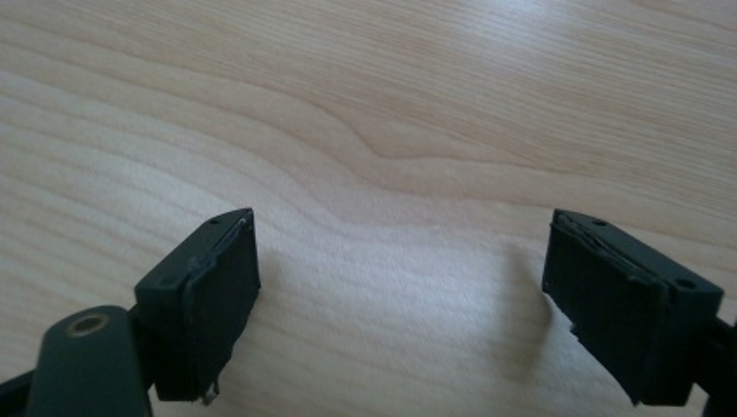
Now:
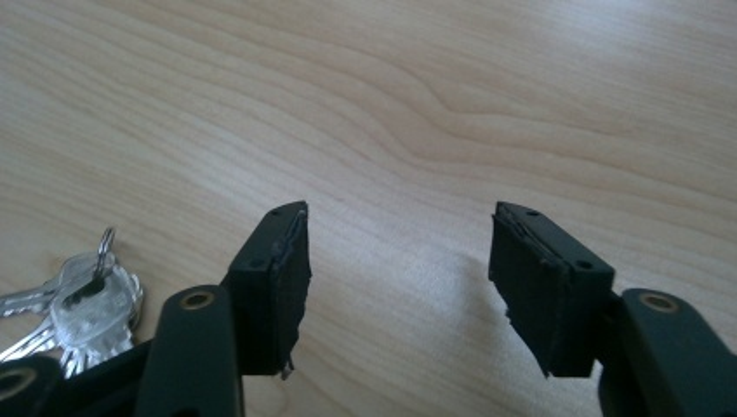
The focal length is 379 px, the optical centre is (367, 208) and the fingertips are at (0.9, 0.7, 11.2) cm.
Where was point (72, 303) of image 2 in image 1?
out of view
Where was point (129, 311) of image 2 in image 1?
out of view
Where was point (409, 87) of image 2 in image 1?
[327, 130]
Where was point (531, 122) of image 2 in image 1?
[476, 164]
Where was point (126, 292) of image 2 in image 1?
out of view
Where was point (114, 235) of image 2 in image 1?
out of view
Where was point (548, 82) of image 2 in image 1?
[490, 113]
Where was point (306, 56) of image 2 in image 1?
[195, 96]
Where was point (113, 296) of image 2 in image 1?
out of view
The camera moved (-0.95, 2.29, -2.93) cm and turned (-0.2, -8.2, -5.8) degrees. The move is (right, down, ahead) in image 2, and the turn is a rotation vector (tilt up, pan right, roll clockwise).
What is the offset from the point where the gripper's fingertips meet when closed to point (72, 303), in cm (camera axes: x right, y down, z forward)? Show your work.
Match in image 1: out of view, so can't triangulate
Depth by eye: about 11.8 cm
Right of the camera = (x - centre x) * depth / focal length = (72 - 367) * 11.8 / 379 = -9.2 cm
Down from the camera = (y - centre y) * depth / focal length = (303 - 208) * 11.8 / 379 = 3.0 cm
From the fingertips = (right, down, depth) - fingertips = (-9.2, 3.0, 11.8) - (0.9, 0.7, 11.2) = (-10.1, 2.3, 0.6) cm
Between the fingers? no
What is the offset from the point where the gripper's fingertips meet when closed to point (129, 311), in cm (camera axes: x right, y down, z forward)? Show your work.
Match in image 1: out of view, so can't triangulate
Depth by eye: about 12.0 cm
Right of the camera = (x - centre x) * depth / focal length = (129 - 367) * 12.0 / 379 = -7.5 cm
Down from the camera = (y - centre y) * depth / focal length = (311 - 208) * 12.0 / 379 = 3.3 cm
From the fingertips = (right, down, depth) - fingertips = (-7.5, 3.3, 12.0) - (0.9, 0.7, 11.2) = (-8.4, 2.6, 0.8) cm
Between the fingers? no
